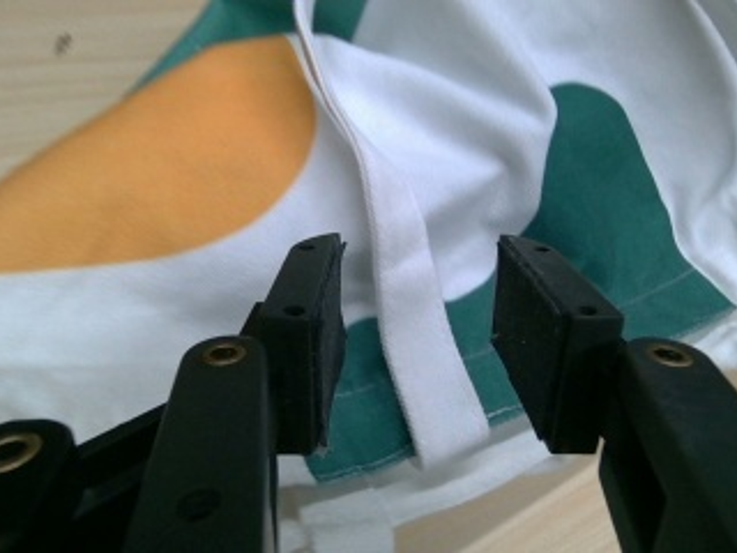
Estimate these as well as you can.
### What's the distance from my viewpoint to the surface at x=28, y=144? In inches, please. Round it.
8 inches

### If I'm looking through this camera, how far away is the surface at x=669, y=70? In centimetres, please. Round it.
24 centimetres

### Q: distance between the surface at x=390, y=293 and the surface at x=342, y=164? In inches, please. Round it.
2 inches

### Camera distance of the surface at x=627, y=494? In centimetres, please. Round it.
7 centimetres

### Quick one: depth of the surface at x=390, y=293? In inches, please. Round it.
6 inches

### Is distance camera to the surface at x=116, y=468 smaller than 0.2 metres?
yes

